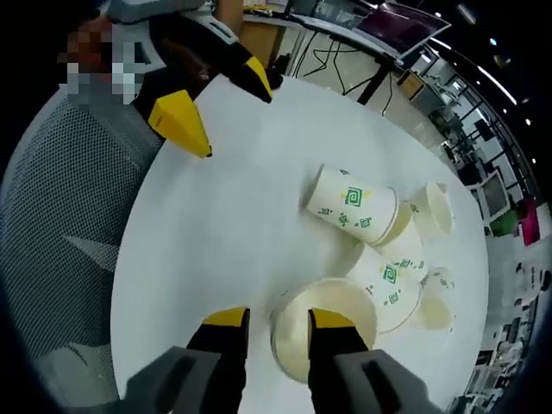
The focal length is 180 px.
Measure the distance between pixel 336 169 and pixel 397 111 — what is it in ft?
10.477

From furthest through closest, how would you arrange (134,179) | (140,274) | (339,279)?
(134,179) → (140,274) → (339,279)

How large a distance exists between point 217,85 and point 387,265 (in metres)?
0.372

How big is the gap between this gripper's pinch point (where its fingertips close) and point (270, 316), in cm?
5.3

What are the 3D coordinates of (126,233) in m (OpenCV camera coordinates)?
(-0.163, 0.013, 0.148)

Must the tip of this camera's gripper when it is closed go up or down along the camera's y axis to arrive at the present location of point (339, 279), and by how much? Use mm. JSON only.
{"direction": "up", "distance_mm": 21}

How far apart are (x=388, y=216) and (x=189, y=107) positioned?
184 mm

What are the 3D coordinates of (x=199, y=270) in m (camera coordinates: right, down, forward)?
(-0.073, 0.047, 0.159)

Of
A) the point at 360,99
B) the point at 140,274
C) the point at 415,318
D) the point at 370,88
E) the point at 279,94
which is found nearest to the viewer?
the point at 140,274

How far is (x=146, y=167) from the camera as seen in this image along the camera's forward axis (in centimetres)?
18.5

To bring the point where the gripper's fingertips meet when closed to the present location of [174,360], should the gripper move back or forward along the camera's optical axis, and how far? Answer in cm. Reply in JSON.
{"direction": "back", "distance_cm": 8.1}

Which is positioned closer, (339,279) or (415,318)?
(339,279)

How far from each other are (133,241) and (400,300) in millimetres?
272

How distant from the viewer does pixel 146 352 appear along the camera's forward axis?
114 mm

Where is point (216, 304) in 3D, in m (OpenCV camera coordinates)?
(-0.056, 0.079, 0.153)

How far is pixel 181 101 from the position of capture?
75 millimetres

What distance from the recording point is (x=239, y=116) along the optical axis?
0.760 feet

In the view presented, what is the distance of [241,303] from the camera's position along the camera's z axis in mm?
159

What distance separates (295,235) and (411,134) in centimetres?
296.1

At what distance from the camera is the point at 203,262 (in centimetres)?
16.3

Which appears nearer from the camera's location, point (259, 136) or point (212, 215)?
point (212, 215)

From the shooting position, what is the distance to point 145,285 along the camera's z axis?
0.456ft

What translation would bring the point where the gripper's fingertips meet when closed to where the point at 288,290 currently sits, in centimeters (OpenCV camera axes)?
(0.1, 1.3, 4.6)

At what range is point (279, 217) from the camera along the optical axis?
0.196 m

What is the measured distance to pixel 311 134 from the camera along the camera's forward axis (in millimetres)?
252

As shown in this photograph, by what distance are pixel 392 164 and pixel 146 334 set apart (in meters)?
0.452
